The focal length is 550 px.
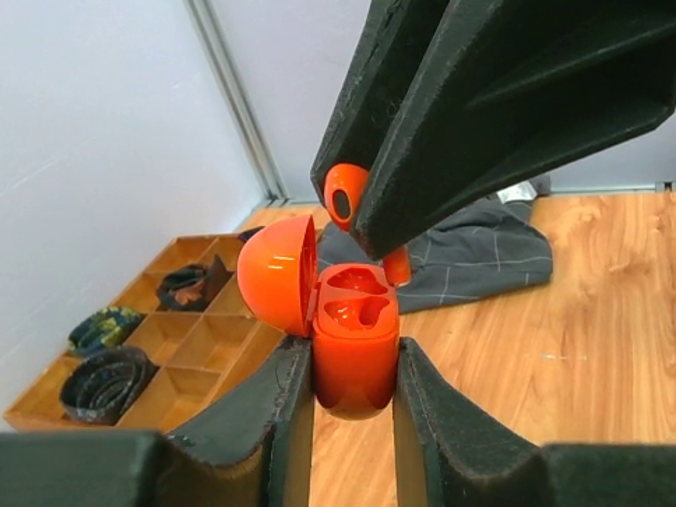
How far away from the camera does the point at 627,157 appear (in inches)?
29.22

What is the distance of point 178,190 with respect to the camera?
0.861 metres

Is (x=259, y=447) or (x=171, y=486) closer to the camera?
(x=171, y=486)

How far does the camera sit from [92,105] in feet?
2.401

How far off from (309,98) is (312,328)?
2.717 feet

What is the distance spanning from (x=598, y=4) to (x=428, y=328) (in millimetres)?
490

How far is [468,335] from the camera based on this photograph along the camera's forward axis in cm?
55.4

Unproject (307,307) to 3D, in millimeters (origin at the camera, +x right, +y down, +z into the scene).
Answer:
(-7, 13, 126)

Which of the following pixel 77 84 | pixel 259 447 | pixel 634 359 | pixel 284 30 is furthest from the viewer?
pixel 284 30

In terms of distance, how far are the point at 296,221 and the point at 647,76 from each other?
0.088 meters

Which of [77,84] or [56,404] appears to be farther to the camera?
[77,84]

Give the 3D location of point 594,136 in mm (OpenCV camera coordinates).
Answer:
(59, -27, 124)

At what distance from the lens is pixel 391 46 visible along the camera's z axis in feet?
0.381

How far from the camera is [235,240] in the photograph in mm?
792

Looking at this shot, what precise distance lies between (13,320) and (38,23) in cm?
35.5

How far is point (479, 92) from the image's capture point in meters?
0.108

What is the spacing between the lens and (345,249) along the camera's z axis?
644 mm

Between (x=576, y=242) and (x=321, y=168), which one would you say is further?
(x=576, y=242)

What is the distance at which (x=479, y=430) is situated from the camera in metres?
0.080

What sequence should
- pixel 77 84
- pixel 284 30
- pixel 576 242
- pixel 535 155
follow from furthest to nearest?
pixel 284 30
pixel 77 84
pixel 576 242
pixel 535 155

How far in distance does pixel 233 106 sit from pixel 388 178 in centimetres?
89.7

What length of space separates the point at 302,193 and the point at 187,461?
1.002 m

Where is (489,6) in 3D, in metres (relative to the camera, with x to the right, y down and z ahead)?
(0.027, -0.043, 0.096)
